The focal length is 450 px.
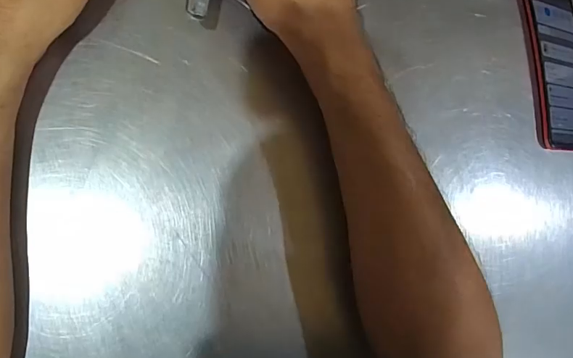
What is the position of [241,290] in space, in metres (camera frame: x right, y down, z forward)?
(-0.029, 0.074, 0.292)

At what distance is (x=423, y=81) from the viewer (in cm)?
33.5

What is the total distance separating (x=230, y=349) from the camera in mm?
291

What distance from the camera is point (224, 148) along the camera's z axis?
0.941 ft

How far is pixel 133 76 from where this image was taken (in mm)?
268

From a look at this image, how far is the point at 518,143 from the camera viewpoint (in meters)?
0.356

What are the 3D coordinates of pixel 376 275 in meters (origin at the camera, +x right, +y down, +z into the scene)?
(0.058, 0.059, 0.276)

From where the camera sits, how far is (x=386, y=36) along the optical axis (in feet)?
1.083

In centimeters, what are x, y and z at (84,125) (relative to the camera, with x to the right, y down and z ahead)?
(-12.5, -3.6, 26.0)

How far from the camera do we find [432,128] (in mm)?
334

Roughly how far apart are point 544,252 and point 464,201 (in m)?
0.118

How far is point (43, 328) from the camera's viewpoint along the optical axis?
253 mm

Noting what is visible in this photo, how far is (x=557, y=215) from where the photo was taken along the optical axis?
14.62 inches
